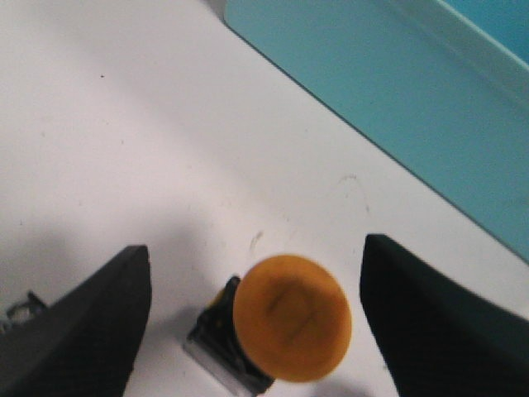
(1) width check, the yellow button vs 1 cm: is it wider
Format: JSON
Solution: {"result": true}
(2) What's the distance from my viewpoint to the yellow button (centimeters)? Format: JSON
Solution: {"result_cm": 11.8}
